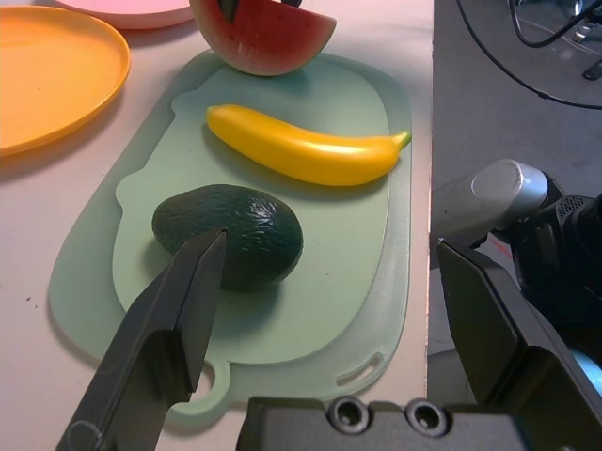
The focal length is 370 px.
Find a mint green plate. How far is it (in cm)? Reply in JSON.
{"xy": [310, 333], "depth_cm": 21.7}
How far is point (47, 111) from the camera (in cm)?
30.9
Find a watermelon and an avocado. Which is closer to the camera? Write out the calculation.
Watermelon: at (270, 38), depth: about 31.6 cm
Avocado: at (264, 246), depth: about 19.0 cm
Comparison: 19.0 < 31.6
Closer: avocado
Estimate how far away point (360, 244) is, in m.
0.254
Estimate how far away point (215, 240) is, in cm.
11.3
